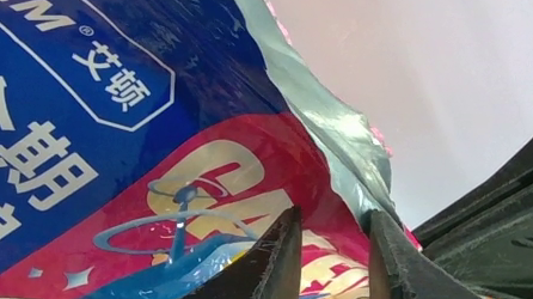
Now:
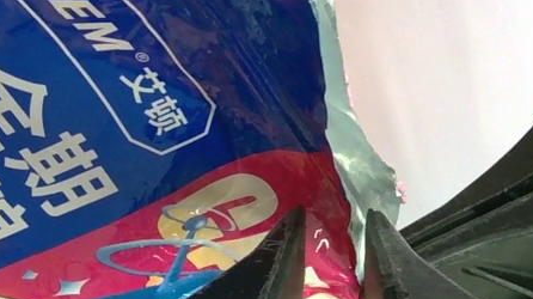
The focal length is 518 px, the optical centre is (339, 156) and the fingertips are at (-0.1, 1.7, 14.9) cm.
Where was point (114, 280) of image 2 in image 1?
[118, 264]
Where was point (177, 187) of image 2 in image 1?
[156, 162]
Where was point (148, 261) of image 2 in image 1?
[148, 239]
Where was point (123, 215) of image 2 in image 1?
[110, 199]
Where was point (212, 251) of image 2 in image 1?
[210, 218]
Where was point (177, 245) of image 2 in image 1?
[173, 219]
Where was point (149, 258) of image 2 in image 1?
[148, 236]
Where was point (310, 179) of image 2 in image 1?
[286, 140]
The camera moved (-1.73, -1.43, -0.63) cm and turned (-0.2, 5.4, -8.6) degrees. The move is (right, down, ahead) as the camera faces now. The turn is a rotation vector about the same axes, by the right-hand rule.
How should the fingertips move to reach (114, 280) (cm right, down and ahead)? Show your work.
Match in image 1: (118, 264)
Lens distortion: small
With the camera's turn undone = (118, 264) rotated by (0.2, -5.4, 8.6) degrees = (44, 228)
Disparity in x = 44 - 114 = -70 px
Pixels from centre = 44 - 339 = -295 px
Depth = (focal length · move right - pixels from centre · move ahead) / disparity = (518 · (-1.73) - (-295) · (-0.63)) / (-70) = (-896.14 - 185.85) / (-70) = -1081.99 / (-70) = 15.5 cm
Right of the camera = (x - centre x) · depth / focal length = (114 - 339) · 15.5 / 518 = -6.7 cm
Down from the camera = (y - centre y) · depth / focal length = (280 - 156) · 15.5 / 518 = 3.7 cm
Offset = (right, down, depth) - fingertips = (-6.7, 3.7, 15.5) - (-0.1, 1.7, 14.9) = (-6.6, 2.0, 0.6) cm
Between the fingers? no
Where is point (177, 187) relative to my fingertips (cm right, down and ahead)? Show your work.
Match in image 1: (156, 162)
Lens distortion: small
With the camera's turn undone = (156, 162) rotated by (0.2, -5.4, 8.6) degrees = (101, 128)
Disparity in x = 101 - 177 = -76 px
Pixels from centre = 101 - 339 = -238 px
Depth = (focal length · move right - pixels from centre · move ahead) / disparity = (518 · (-1.73) - (-238) · (-0.63)) / (-76) = (-896.14 - 149.94) / (-76) = -1046.08 / (-76) = 13.8 cm
Right of the camera = (x - centre x) · depth / focal length = (177 - 339) · 13.8 / 518 = -4.3 cm
Down from the camera = (y - centre y) · depth / focal length = (187 - 156) · 13.8 / 518 = 0.8 cm
Offset = (right, down, depth) - fingertips = (-4.3, 0.8, 13.8) - (-0.1, 1.7, 14.9) = (-4.2, -0.9, -1.1) cm
Between the fingers? maybe
